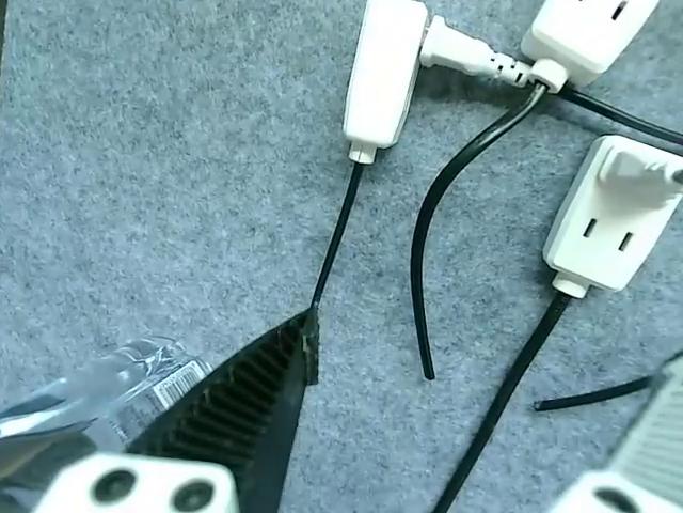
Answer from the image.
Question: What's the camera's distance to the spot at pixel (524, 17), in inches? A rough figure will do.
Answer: 7 inches

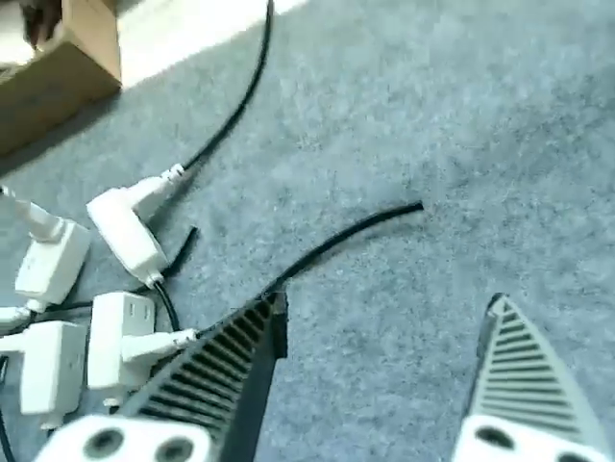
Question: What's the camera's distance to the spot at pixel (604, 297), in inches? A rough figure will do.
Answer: 7 inches

